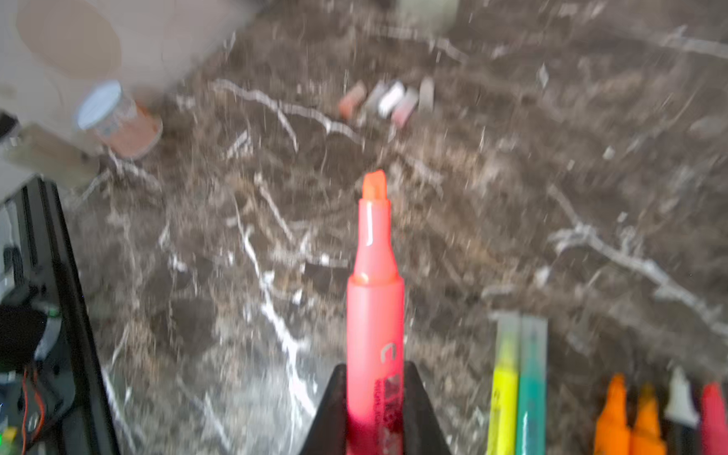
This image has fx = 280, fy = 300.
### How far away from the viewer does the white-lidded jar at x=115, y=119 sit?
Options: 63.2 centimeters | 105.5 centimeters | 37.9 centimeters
37.9 centimeters

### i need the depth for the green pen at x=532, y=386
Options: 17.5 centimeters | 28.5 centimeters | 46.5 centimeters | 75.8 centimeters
17.5 centimeters

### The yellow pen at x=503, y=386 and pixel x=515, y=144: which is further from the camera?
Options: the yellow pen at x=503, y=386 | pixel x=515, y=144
pixel x=515, y=144

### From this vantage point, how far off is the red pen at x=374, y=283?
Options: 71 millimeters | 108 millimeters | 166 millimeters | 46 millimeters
71 millimeters

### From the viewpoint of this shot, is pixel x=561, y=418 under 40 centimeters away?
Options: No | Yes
Yes

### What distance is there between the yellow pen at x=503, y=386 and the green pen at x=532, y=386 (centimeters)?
1.7 centimeters

